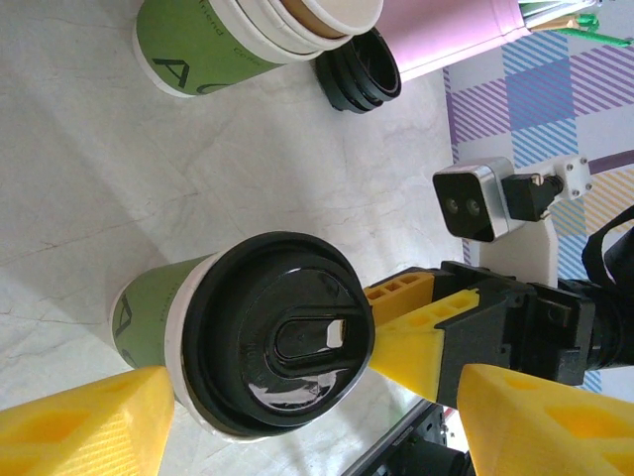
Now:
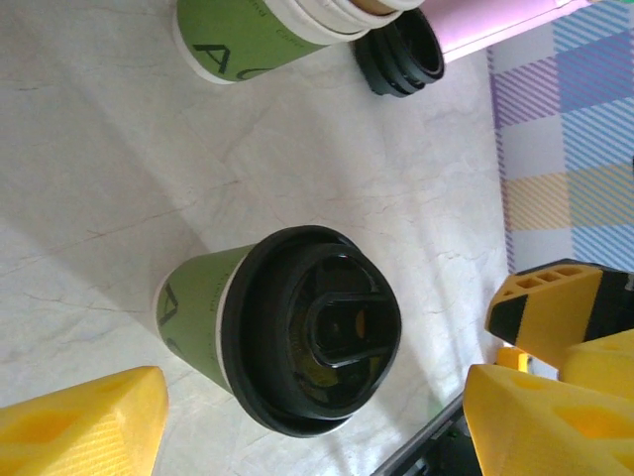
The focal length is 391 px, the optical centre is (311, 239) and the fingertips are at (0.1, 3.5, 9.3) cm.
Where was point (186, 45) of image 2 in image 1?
[146, 58]
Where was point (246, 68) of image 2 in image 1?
[205, 83]
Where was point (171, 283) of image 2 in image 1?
[127, 294]
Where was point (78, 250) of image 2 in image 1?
[29, 261]
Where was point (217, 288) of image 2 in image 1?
[168, 298]
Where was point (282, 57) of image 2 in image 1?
[241, 73]
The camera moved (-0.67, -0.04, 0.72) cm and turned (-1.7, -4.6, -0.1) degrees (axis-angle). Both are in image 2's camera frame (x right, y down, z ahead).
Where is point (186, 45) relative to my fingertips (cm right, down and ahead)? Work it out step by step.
Match in image 1: (146, 58)
Lens distortion: small
With the camera's turn undone = (146, 58) rotated by (1.7, 4.6, 0.1) degrees = (180, 49)
Parallax in x = 180 - 186 = -6 px, too small to triangulate
Depth by eye: about 23.9 cm
Right of the camera: about -7.7 cm
Down from the camera: about -12.0 cm
From the fingertips = (right, down, depth) - fingertips = (-7.7, -12.0, 23.9) - (0.1, 3.5, 9.3) = (-7.8, -15.5, 14.6) cm
Between the fingers? no
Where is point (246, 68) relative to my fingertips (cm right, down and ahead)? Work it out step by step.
Match in image 1: (205, 83)
Lens distortion: small
With the camera's turn undone = (205, 83) rotated by (1.7, 4.6, 0.1) degrees = (237, 72)
Parallax in x = 237 - 246 = -9 px, too small to triangulate
Depth by eye: about 23.9 cm
Right of the camera = (x - centre x) * depth / focal length = (246 - 311) * 23.9 / 391 = -4.0 cm
Down from the camera = (y - centre y) * depth / focal length = (68 - 239) * 23.9 / 391 = -10.5 cm
From the fingertips = (right, down, depth) - fingertips = (-4.0, -10.5, 23.9) - (0.1, 3.5, 9.3) = (-4.1, -14.0, 14.6) cm
Between the fingers? no
